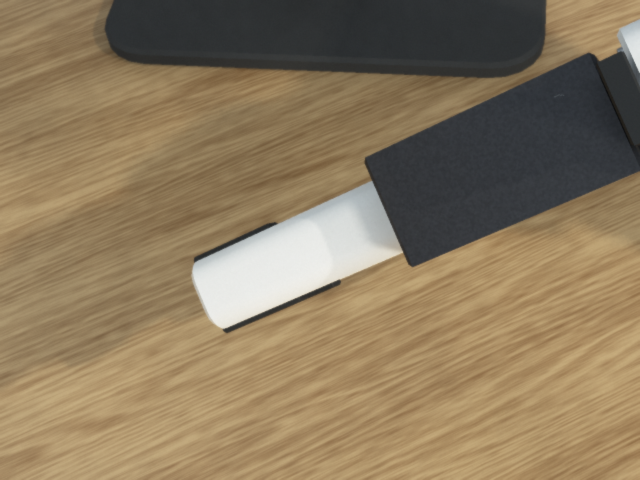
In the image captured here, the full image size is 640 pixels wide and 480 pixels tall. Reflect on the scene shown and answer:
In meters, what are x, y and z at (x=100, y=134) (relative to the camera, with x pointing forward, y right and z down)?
(0.487, -0.104, -0.050)

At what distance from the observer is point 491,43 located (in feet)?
1.600

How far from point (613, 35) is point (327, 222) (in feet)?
0.935

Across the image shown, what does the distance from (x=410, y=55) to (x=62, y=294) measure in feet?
0.639

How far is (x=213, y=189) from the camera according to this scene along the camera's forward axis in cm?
46.0

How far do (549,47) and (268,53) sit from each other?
0.136m

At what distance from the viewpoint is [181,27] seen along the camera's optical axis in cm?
51.4

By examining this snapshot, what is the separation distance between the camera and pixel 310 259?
0.271m

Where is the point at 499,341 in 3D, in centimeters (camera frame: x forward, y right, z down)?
(40.0, 7.0, 3.9)

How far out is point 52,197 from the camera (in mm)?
466

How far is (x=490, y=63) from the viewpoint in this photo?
48.0cm

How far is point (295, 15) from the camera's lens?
0.512 m

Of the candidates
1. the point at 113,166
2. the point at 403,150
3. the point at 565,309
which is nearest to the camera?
the point at 403,150

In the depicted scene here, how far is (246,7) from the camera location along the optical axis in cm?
51.9

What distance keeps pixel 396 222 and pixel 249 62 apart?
0.877 ft

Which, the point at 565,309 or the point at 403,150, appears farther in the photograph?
the point at 565,309

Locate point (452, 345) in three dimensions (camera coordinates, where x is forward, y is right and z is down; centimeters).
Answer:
(40.1, 5.2, 4.1)

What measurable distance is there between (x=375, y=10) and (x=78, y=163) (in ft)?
0.534

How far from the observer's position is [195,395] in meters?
0.397

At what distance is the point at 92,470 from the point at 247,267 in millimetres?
146

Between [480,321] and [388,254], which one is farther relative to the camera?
[480,321]

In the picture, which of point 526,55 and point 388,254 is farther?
point 526,55

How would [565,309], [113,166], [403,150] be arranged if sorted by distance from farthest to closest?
[113,166] → [565,309] → [403,150]
